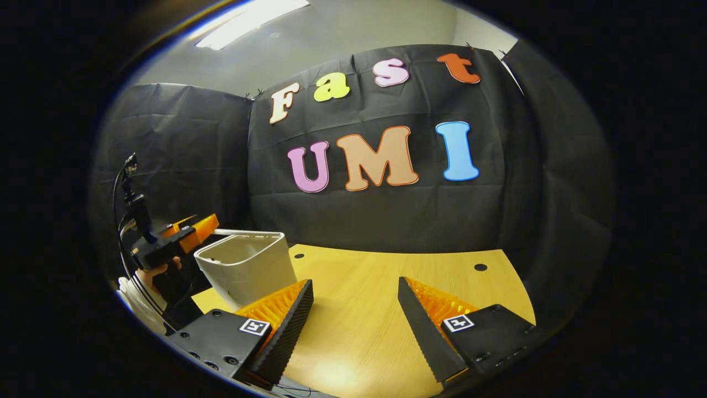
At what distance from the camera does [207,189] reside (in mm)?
911

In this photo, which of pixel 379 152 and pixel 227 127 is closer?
pixel 379 152

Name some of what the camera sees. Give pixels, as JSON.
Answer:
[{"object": "bin", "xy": [246, 268]}]

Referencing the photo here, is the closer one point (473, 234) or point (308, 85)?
point (473, 234)

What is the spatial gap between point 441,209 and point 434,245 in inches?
7.15

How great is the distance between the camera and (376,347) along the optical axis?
11.16 inches

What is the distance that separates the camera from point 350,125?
0.812 meters

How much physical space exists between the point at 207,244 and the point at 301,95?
4.176 feet

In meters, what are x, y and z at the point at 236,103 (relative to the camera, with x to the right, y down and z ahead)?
(-0.961, -1.097, 1.022)

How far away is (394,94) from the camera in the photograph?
0.685 meters

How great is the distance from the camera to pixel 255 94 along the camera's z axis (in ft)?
3.780

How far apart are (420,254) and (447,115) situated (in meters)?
0.704

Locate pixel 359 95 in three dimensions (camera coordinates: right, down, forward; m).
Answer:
(0.055, -0.724, 0.763)

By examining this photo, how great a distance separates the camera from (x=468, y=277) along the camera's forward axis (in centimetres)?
46.7

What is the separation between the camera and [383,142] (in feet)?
2.484

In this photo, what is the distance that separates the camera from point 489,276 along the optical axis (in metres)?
0.434

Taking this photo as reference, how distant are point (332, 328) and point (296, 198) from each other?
32.39 inches
